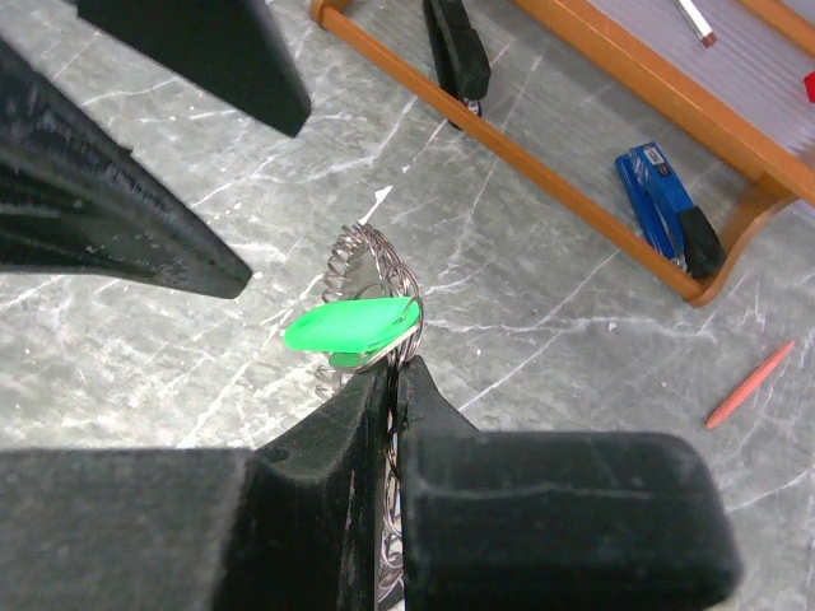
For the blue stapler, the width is 5.3 cm.
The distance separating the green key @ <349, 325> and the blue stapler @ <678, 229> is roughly 45.0 cm.
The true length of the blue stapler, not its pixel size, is 15.0 cm.
